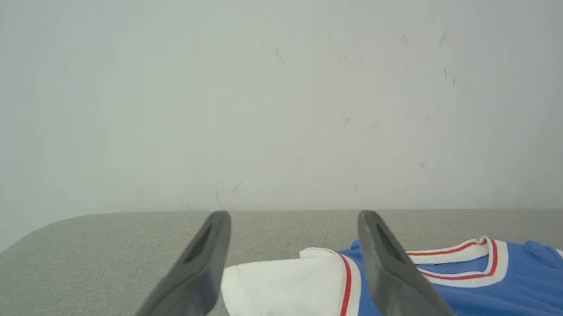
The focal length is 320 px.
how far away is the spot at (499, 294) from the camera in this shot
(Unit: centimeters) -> approx. 27.3 cm
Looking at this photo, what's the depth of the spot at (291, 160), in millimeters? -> approx. 591 mm
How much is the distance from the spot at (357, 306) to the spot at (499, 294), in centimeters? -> approx. 14.2 cm
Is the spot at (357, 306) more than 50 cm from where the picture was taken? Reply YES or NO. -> NO
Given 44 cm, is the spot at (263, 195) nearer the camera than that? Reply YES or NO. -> NO
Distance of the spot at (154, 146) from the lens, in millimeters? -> approx. 583 mm
